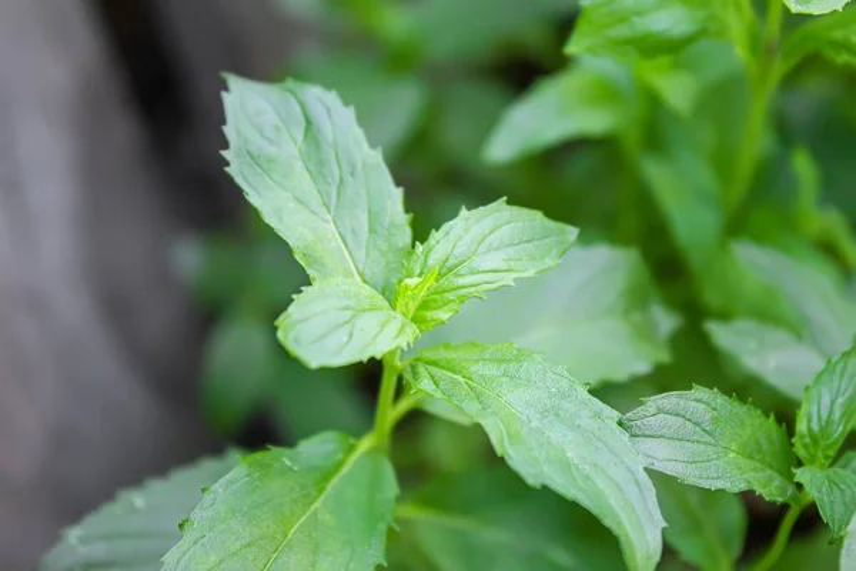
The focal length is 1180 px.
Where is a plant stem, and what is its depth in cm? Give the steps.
Location: (387, 398)
Edge pixels: (381, 447), (393, 351)
Apparent size = sqrt((393 - 381)^2 + (447 - 351)^2) = 97 px
True size: about 1.7 cm
Depth = focal length * true size / apparent size = 1180 * 1.7 / 97 = 20.7 cm
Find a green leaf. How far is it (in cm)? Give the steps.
Location: (575, 317)
Edge pixels: (418, 343), (672, 314)
Apparent size = sqrt((672 - 418)^2 + (343 - 314)^2) = 256 px
True size: about 5.0 cm
Depth = focal length * true size / apparent size = 1180 * 5.0 / 256 = 23.0 cm
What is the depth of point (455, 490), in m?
0.240
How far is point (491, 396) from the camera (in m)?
0.186
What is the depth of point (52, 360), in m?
0.277
